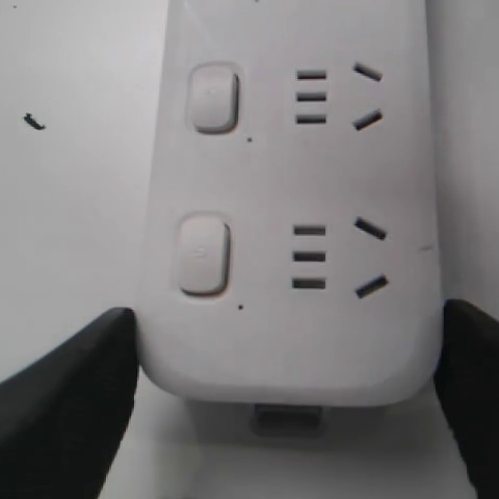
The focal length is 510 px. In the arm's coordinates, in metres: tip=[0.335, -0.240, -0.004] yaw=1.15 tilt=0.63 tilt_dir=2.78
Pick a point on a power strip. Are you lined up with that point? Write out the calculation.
Power strip: pixel (288, 186)
Going straight down, the gripper lands at: (289, 362)
Offset right in the image ~ 0.000 m
Offset up in the image ~ 0.039 m
Image right, in the arm's axes = (cos(yaw), sin(yaw)) = (cos(1.15), sin(1.15)) = (0.408, 0.913)
Image up, in the arm's axes = (-sin(yaw), cos(yaw)) = (-0.913, 0.408)
Move = offset right * image right + offset up * image up = 0.000 * (0.408, 0.913) + 0.039 * (-0.913, 0.408) = (-0.036, 0.016) m
Target = tip + move = (0.335, -0.240) + (-0.036, 0.016) = (0.299, -0.224) m
Distance to move = sqrt((-0.036)**2 + 0.016**2) = 0.039 m
Lined up (within 0.02 m)? 0.039 >= 0.02, so no
